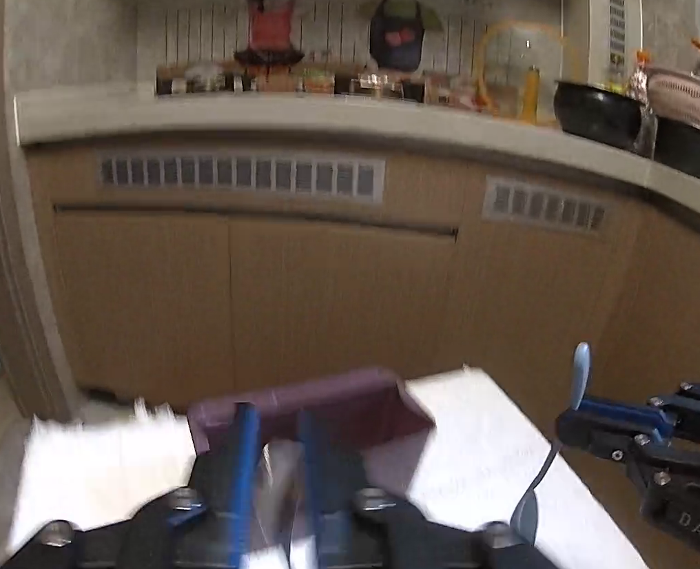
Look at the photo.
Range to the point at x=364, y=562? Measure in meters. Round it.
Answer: The estimated depth of the point at x=364, y=562 from the camera is 0.07 m.
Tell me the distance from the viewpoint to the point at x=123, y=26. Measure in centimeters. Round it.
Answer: The camera is separated from the point at x=123, y=26 by 103 cm.
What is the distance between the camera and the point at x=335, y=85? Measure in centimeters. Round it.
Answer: Along the camera's viewing axis, the point at x=335, y=85 is 89 cm out.
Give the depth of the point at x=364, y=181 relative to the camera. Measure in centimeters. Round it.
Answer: The z-distance from the camera to the point at x=364, y=181 is 76 cm.
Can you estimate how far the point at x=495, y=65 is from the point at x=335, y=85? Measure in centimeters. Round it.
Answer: The Euclidean distance from the point at x=335, y=85 to the point at x=495, y=65 measures 61 cm.
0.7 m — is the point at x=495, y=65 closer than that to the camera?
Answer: no
